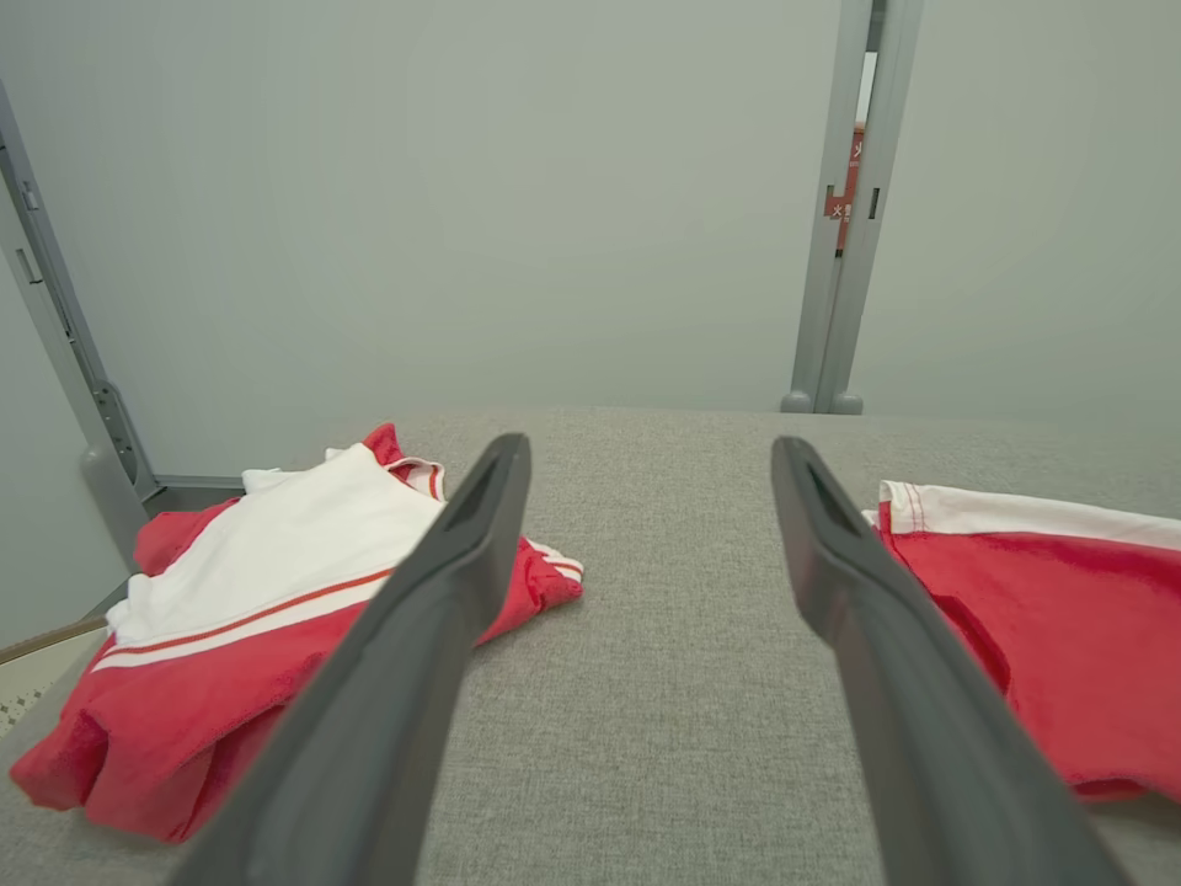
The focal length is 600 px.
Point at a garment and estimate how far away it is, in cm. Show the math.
Position in the image: (266, 567)
Edges: (77, 805), (344, 450)
Size in pixels = sqrt((344 - 77)^2 + (805 - 450)^2) = 444 px
Actual size ≈ 16.8 cm
Distance = focal length * actual size / size in pixels = 600 * 16.8 / 444 = 22.7 cm
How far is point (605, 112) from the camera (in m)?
0.66
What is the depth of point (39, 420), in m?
0.58
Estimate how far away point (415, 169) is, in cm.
68.7
